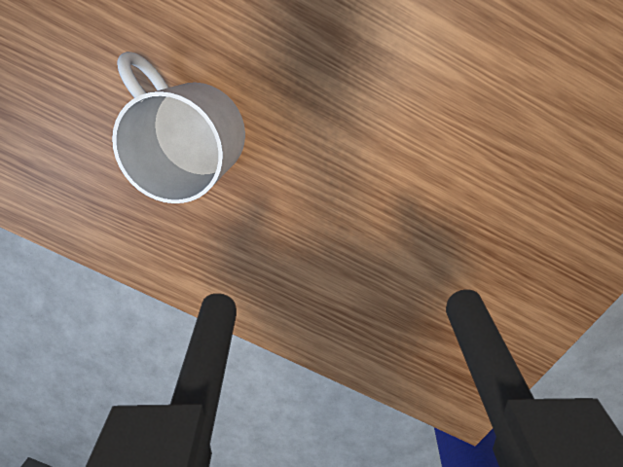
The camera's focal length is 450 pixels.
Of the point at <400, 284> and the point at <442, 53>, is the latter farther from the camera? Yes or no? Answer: no
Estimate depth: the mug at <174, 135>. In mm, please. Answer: It's roughly 425 mm from the lens.
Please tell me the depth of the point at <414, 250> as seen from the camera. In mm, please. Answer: I'd estimate 455 mm.
